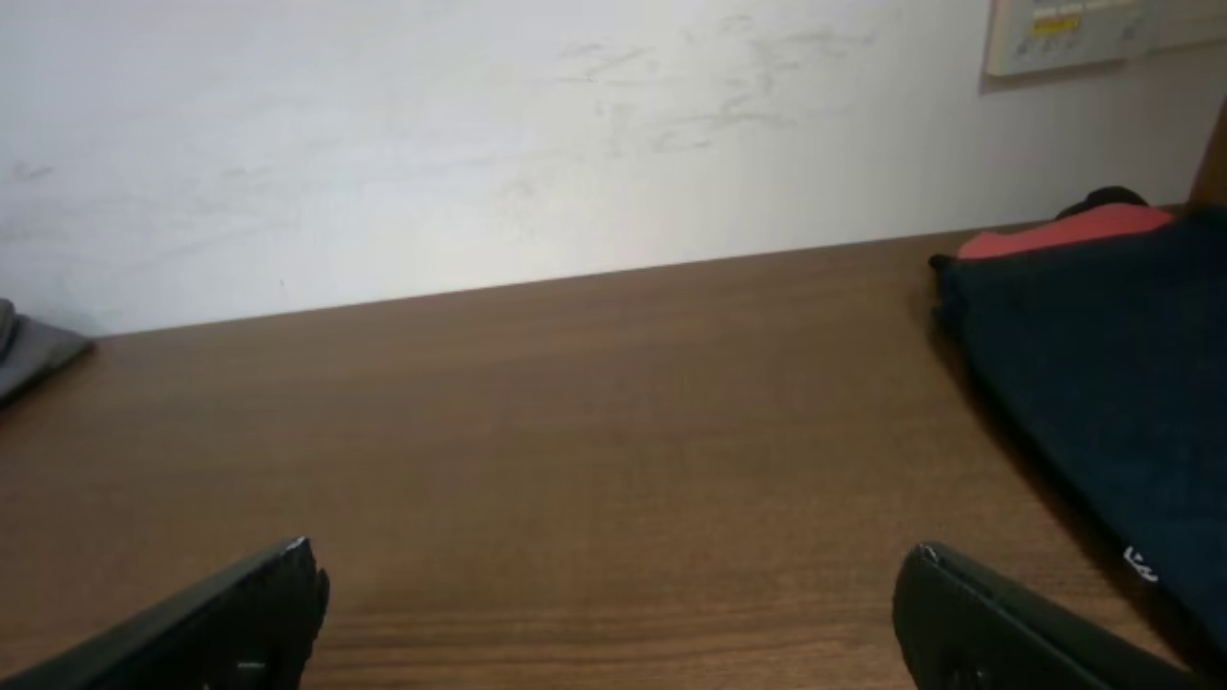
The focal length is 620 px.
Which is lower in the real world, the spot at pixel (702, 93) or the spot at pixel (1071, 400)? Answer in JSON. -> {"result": "spot at pixel (1071, 400)"}
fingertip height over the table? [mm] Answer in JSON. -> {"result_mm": 173}
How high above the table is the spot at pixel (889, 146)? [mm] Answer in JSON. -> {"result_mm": 89}
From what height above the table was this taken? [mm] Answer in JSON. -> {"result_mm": 250}
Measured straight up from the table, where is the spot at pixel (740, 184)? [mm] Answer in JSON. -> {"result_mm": 72}
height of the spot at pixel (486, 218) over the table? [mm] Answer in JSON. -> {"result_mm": 71}
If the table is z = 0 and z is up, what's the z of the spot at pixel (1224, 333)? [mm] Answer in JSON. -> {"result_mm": 31}
